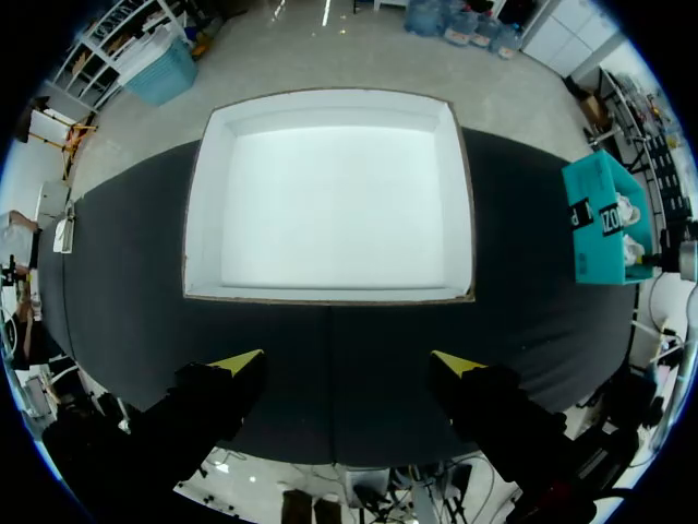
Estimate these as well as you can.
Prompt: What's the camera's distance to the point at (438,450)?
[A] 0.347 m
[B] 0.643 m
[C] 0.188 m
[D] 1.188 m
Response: A

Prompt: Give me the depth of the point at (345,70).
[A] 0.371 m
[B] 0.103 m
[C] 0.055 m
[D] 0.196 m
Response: A

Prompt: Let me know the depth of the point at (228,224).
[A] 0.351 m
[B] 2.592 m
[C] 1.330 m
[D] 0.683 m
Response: A

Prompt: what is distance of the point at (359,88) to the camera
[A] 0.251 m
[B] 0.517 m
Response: A

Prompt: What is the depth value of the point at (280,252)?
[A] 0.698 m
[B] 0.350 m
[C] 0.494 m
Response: B

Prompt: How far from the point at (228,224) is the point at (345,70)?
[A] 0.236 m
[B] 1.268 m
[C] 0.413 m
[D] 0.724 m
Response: C

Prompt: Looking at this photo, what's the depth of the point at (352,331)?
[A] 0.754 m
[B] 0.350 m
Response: B

